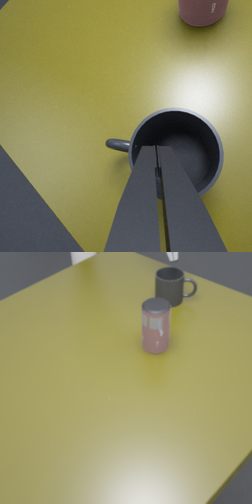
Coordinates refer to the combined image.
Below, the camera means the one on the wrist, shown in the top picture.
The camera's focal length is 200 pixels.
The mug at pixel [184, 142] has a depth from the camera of 23.8 centimeters.
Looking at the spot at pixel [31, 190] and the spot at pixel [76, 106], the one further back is the spot at pixel [31, 190].
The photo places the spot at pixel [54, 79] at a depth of 32.4 centimeters.
